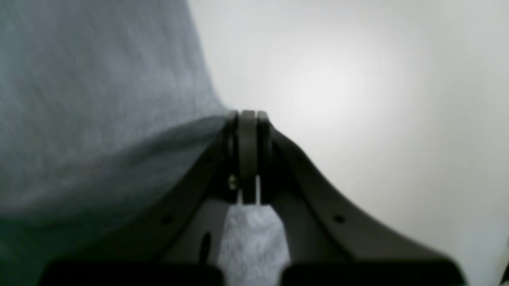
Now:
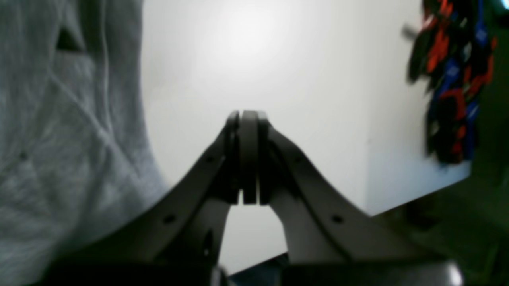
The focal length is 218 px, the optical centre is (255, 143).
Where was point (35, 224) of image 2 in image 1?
out of view
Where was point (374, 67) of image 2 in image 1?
out of view
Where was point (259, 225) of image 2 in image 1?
out of view
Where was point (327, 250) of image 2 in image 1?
on the gripper
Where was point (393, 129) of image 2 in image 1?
out of view
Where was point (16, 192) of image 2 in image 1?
out of view
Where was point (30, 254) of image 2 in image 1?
out of view
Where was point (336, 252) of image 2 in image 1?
on the gripper
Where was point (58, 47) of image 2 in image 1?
out of view
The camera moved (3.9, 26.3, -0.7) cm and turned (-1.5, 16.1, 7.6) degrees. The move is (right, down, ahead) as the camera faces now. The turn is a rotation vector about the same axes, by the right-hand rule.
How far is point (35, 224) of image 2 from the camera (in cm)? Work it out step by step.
Same point in image 1: out of view, so can't triangulate
Depth ≈ 12.4 cm
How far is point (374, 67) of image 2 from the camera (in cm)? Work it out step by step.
Same point in image 1: out of view, so can't triangulate
Depth ≈ 32.4 cm
